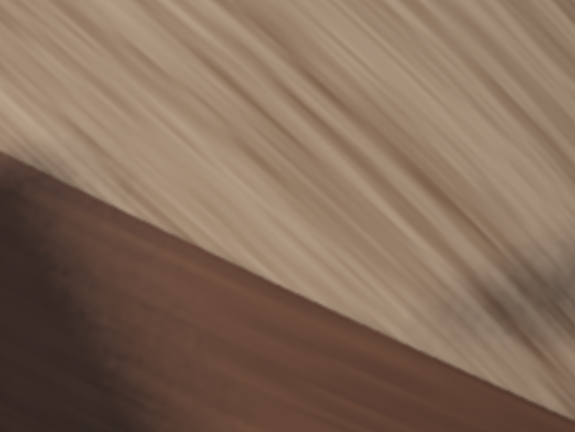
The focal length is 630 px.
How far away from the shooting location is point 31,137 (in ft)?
0.451

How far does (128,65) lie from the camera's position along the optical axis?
0.137m

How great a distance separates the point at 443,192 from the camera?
14.6cm

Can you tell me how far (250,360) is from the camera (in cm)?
14.7

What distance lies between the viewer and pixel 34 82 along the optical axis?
0.446 feet

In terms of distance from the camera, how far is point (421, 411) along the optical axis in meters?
0.152

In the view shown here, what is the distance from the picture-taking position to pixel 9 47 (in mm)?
135
